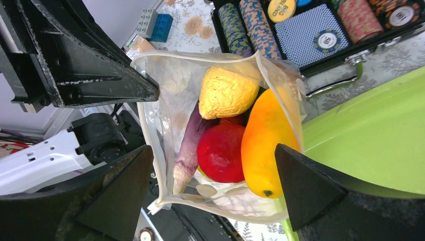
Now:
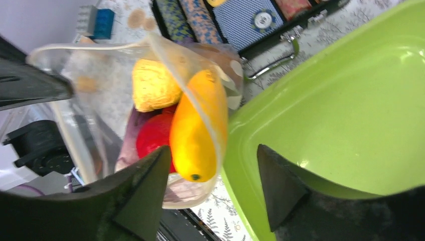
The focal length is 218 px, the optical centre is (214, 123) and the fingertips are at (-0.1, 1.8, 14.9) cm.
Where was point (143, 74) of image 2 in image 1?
[216, 84]
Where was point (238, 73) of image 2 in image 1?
[301, 91]
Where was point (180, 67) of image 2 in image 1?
[275, 85]
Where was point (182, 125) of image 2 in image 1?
[258, 139]
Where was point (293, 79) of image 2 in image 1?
[358, 104]
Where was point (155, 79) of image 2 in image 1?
[227, 90]
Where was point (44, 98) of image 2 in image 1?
[135, 98]
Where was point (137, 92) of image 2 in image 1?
[206, 99]
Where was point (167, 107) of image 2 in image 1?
[228, 117]
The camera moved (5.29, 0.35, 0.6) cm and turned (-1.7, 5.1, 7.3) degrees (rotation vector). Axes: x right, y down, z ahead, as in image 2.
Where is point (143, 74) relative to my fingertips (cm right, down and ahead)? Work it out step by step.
In image 1: (216, 84)
Lens distortion: small
With the camera's turn undone = (216, 84) rotated by (1.7, -5.1, -7.3) degrees = (191, 78)
Shift in x = 191 − 143 = 48 px
Pixels from centre = 191 − 214 = -23 px
Depth = (focal length × move right − pixels from centre × move ahead) ÷ shift = (218 × 5.29 − (-23) × 0.6) ÷ 48 = (1153.22 − (-13.8)) ÷ 48 = 1167.02 ÷ 48 = 24.3 cm
Right of the camera = (x − centre x) × depth ÷ focal length = (143 − 214) × 24.3 ÷ 218 = -7.9 cm
Down from the camera = (y − centre y) × depth ÷ focal length = (74 − 123) × 24.3 ÷ 218 = -5.5 cm
From the fingertips = (right, down, depth) − fingertips = (-7.9, -5.5, 24.3) − (-0.1, 1.8, 14.9) = (-7.8, -7.3, 9.4) cm
Would closing now pinch that exact spot? no
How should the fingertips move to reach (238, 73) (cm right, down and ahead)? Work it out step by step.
In image 1: (301, 91)
Lens distortion: small
With the camera's turn undone = (301, 91) rotated by (1.7, -5.1, -7.3) degrees = (275, 76)
Shift in x = 275 − 238 = 37 px
Pixels from centre = 275 − 214 = 61 px
Depth = (focal length × move right − pixels from centre × move ahead) ÷ shift = (218 × 5.29 − 61 × 0.6) ÷ 37 = (1153.22 − 36.6) ÷ 37 = 1116.62 ÷ 37 = 30.2 cm
Right of the camera = (x − centre x) × depth ÷ focal length = (238 − 214) × 30.2 ÷ 218 = 3.3 cm
Down from the camera = (y − centre y) × depth ÷ focal length = (73 − 123) × 30.2 ÷ 218 = -6.9 cm
From the fingertips = (right, down, depth) − fingertips = (3.3, -6.9, 30.2) − (-0.1, 1.8, 14.9) = (3.4, -8.7, 15.3) cm
Would closing now pinch that exact spot? no
